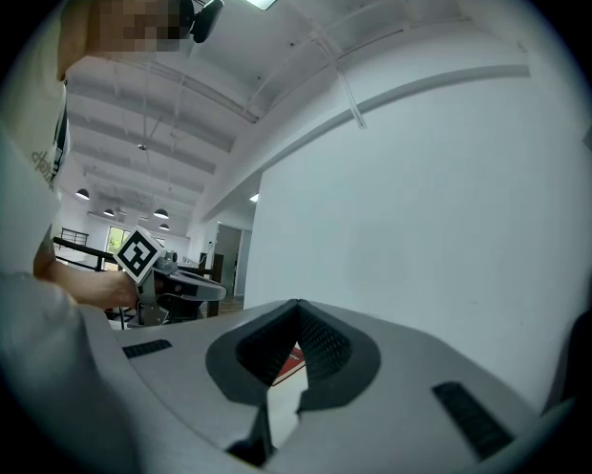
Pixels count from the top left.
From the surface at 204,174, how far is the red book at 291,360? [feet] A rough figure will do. Around 16ft.
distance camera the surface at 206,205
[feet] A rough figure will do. Around 10ft.
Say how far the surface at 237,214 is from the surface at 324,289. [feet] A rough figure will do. Around 16ft.
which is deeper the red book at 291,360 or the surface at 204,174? The surface at 204,174.
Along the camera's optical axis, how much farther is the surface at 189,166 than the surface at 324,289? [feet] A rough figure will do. Around 9ft.
